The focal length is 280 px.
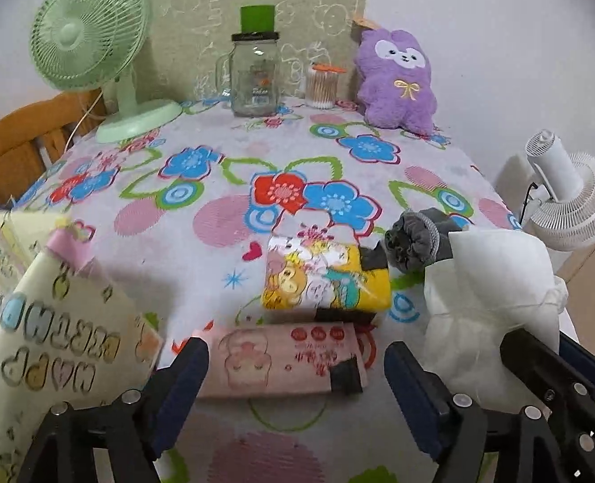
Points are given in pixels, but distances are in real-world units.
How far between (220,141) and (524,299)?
34.9cm

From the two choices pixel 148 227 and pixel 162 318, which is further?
pixel 148 227

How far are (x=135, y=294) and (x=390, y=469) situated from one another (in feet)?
0.620

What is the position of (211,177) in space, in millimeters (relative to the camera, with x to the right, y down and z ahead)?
(-87, -67, 267)

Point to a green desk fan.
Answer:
(90, 42)

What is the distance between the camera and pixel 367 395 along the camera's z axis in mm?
125

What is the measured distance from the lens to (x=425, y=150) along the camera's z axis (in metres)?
0.351

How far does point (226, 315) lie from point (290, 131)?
28.0 centimetres

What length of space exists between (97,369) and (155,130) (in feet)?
1.323

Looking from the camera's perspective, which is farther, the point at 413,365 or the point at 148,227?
the point at 148,227

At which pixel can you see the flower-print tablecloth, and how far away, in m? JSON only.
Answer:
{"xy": [211, 242], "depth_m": 0.200}

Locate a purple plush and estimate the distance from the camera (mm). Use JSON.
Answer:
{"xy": [396, 82], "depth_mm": 360}

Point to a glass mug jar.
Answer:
[254,77]

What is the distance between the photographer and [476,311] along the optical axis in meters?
0.103

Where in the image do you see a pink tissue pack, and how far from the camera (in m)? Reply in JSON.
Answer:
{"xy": [283, 358], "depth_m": 0.131}

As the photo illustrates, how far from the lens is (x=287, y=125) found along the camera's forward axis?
37.5 centimetres

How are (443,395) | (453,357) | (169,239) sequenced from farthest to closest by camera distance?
(169,239) → (453,357) → (443,395)

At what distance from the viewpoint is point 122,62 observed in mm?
270

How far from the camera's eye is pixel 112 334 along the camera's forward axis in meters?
0.095

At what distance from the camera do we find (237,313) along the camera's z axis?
159 millimetres

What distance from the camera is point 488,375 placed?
0.290ft

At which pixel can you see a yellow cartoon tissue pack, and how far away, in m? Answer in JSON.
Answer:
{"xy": [327, 278], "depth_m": 0.149}

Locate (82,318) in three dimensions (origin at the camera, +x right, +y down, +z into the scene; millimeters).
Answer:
(-82, 27, 78)
